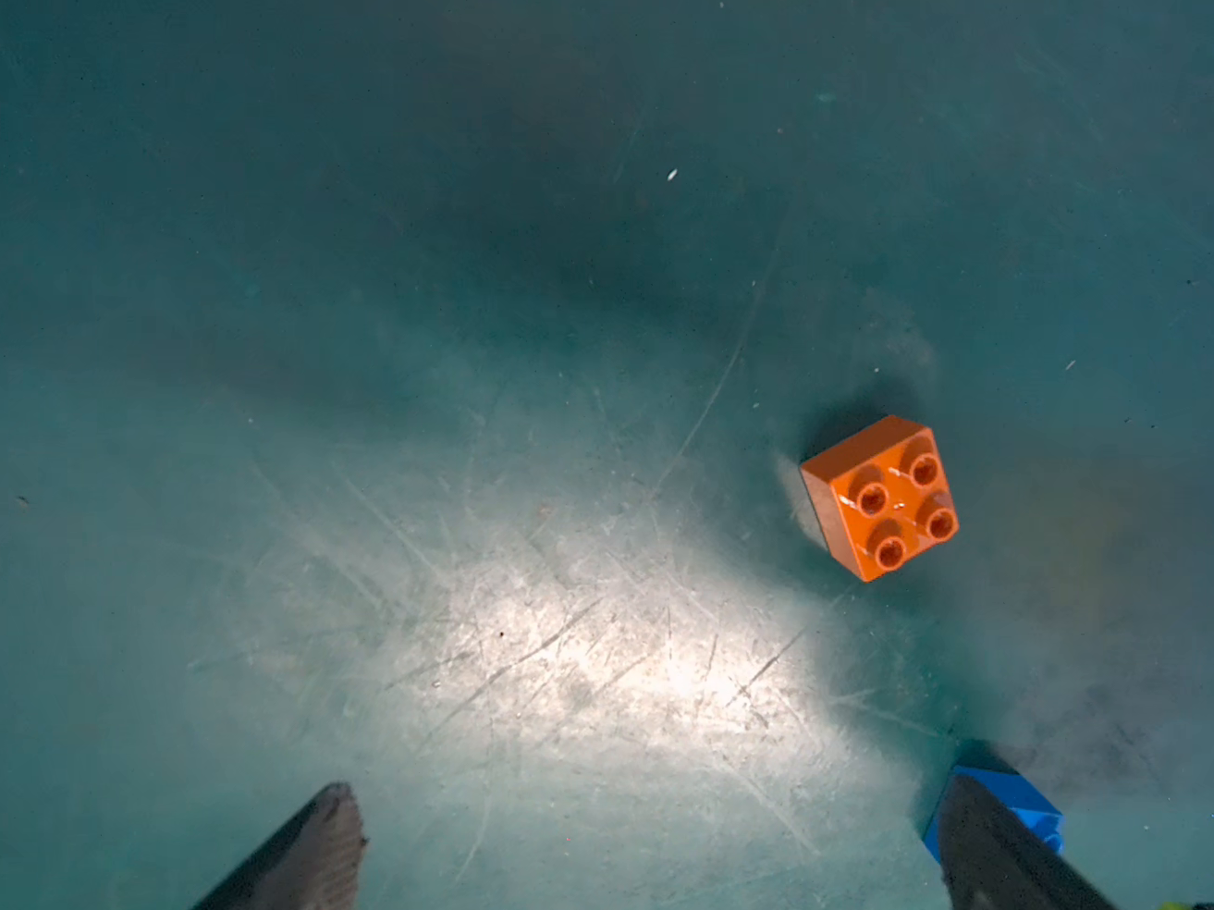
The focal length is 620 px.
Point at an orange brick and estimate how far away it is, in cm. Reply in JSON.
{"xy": [877, 485], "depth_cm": 16.2}
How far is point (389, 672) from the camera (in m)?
0.17
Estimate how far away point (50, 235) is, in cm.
13.4
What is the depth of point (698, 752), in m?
0.20
